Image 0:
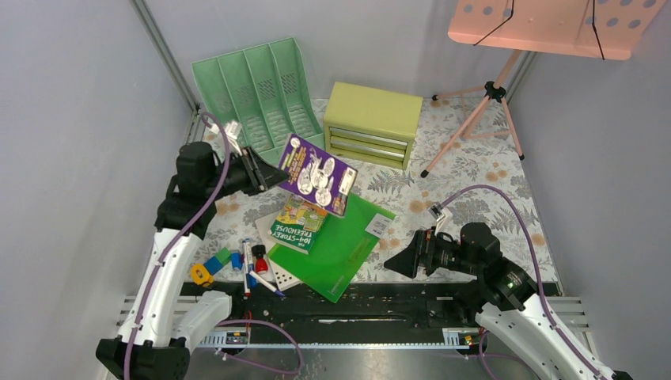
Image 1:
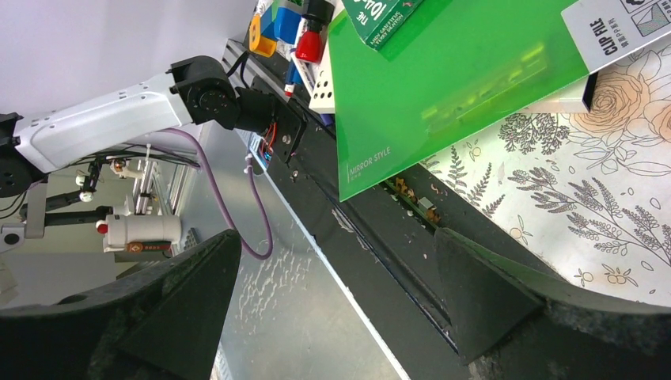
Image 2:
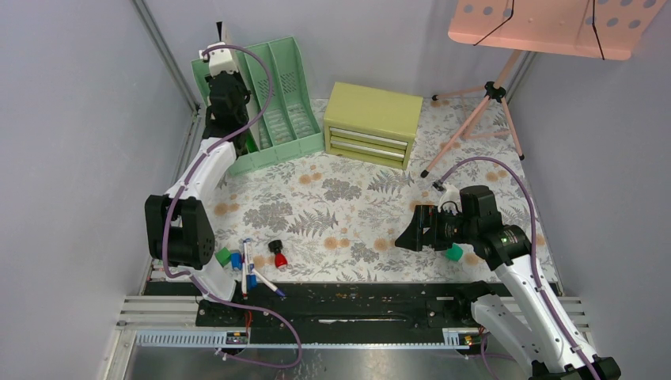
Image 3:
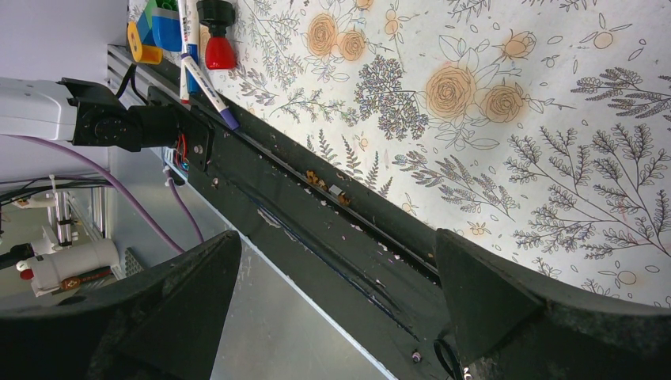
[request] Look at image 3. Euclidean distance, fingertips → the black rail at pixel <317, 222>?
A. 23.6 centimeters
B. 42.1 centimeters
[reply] A
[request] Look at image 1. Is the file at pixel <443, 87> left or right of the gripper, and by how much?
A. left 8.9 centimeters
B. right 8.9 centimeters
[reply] B
